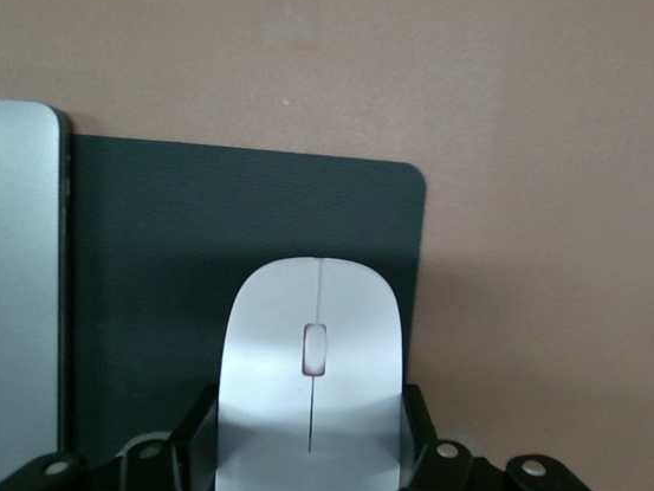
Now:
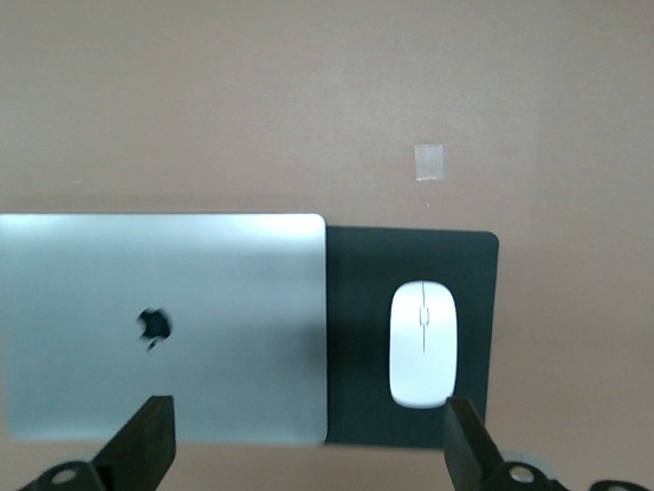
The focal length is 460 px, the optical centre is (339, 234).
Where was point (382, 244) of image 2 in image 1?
[189, 173]
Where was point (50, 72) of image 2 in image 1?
out of view
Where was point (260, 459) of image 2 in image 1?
out of view
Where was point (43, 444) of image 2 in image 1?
out of view
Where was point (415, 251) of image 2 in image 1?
[256, 192]
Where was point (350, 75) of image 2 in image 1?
out of view
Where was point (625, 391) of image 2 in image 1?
out of view
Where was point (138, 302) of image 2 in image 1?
out of view
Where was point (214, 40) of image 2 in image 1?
out of view
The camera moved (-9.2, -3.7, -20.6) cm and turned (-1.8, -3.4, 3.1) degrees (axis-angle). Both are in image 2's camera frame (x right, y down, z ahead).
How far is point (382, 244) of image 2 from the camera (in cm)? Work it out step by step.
Same point in image 1: (189, 173)
Lens distortion: small
Without the rotation = (189, 173) rotated by (1.8, 3.4, -3.1) degrees = (215, 167)
Disparity in x = 215 - 382 = -167 px
Pixels from centre = 215 - 339 = -124 px
Depth = (focal length · move right - pixels from centre · move ahead) / disparity = (460 · (-9.2) - (-124) · (-20.6)) / (-167) = (-4232 - 2554.4) / (-167) = -6786.4 / (-167) = 40.6 cm
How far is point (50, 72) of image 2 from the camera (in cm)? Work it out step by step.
Same point in image 1: out of view, so can't triangulate
Depth by eye ≈ 39.8 cm
